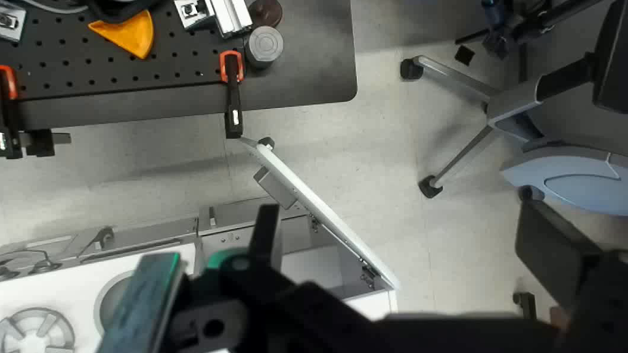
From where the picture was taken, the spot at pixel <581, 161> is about 2.7 feet away.
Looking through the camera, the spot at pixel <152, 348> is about 0.3 feet away.
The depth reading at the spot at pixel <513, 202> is 5.2 feet.
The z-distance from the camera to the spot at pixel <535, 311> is 5.3 feet.
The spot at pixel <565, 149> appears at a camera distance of 2.8 feet.
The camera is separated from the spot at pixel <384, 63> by 4.6 feet.
